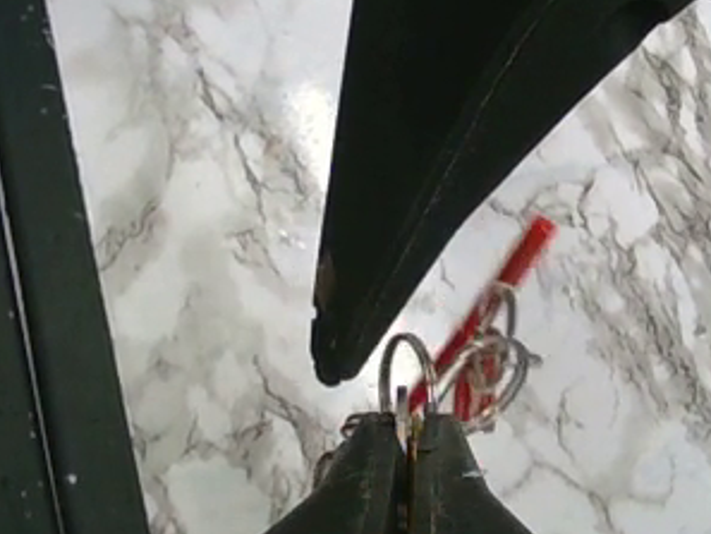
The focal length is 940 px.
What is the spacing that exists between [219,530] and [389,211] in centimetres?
30.6

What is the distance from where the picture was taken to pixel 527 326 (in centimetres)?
44.9

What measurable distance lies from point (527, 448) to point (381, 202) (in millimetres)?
313

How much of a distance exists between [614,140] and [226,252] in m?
0.21

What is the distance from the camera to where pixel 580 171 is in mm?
478

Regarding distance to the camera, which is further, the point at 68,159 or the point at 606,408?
the point at 68,159

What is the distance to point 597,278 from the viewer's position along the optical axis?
45.9 centimetres

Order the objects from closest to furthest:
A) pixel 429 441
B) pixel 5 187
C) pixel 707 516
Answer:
pixel 429 441 < pixel 707 516 < pixel 5 187

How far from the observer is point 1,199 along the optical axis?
46.1cm

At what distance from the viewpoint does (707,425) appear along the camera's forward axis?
436 mm

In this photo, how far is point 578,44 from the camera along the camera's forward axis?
112 millimetres

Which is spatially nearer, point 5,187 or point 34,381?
point 34,381

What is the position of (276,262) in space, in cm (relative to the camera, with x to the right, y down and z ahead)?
(-3.7, -0.2, 45.4)

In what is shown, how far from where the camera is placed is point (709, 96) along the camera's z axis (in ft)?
1.63

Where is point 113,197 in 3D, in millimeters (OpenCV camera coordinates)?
(-114, -32, 461)

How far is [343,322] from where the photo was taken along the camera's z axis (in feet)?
0.50

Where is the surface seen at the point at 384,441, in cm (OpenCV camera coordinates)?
(0.4, 2.4, 12.9)

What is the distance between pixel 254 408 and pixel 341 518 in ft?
1.10

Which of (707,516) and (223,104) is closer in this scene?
(707,516)

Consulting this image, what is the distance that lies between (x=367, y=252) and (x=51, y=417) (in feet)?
1.05

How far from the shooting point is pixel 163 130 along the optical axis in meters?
0.47

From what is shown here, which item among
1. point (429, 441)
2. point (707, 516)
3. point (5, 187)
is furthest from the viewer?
point (5, 187)

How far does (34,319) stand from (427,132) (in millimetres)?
353
